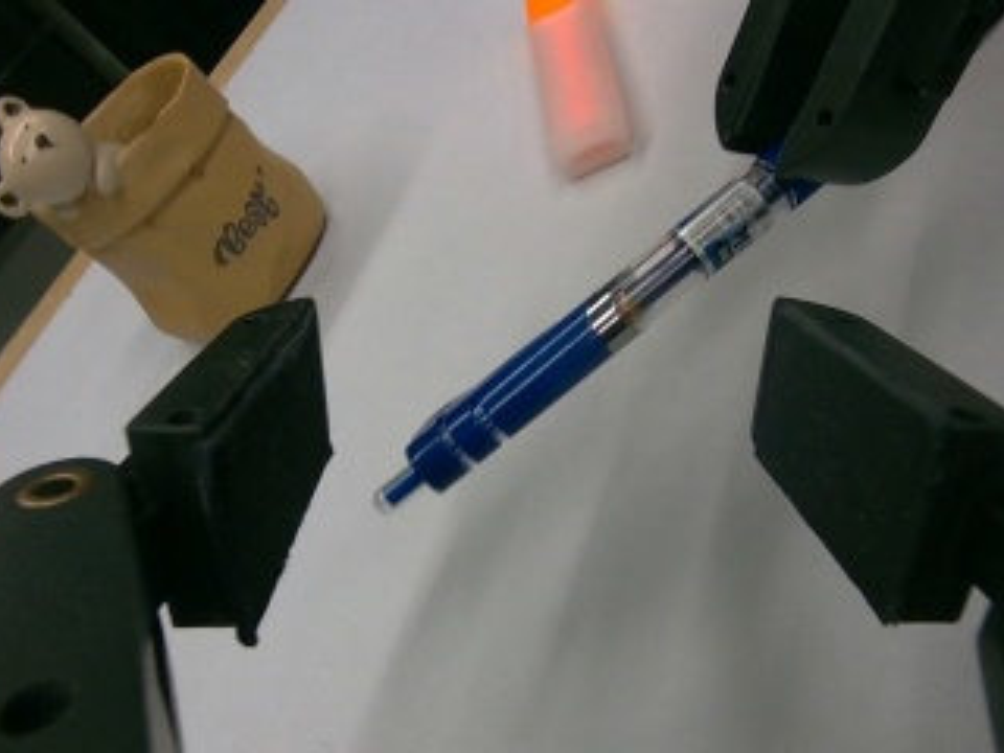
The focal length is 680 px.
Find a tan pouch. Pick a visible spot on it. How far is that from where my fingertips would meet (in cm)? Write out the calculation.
Where the fingertips would meet: pixel (556, 389), depth ≈ 11.2 cm
Tan pouch: pixel (205, 227), depth ≈ 23.9 cm
Forward = object depth - fingertip depth = 23.9 - 11.2 = 12.7 cm
Right of the fingertips ≈ -11.2 cm
Down from the fingertips ≈ -5.5 cm
Straight-line distance = sqrt(forward^2 + right^2 + down^2) = sqrt(12.7^2 + (-11.2)^2 + (-5.5)^2) = 17.8 cm
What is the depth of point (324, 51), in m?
0.390
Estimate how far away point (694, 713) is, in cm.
12.8
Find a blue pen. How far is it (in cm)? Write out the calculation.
Location: (720, 227)
Opposite edges: (572, 313), (607, 357)
Apparent span = sqrt((607 - 572)^2 + (357 - 313)^2) = 56 px
Physical span ≈ 1.1 cm
Distance = focal length * physical span / apparent span = 680 * 1.1 / 56 = 13.4 cm
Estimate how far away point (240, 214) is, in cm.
24.5
